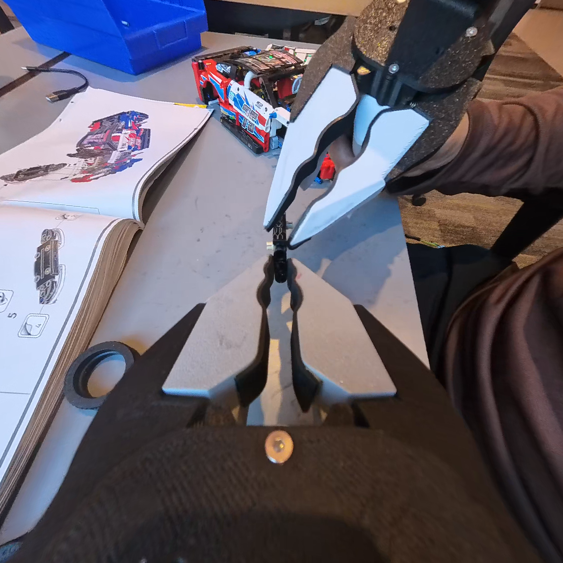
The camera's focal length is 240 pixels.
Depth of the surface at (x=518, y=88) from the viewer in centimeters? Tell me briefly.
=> Looks like 217.9 cm.
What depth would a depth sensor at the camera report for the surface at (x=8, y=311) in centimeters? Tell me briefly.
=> Maybe 16.5 cm.
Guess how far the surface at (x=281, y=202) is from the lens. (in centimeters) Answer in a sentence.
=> That's 14.1 cm.
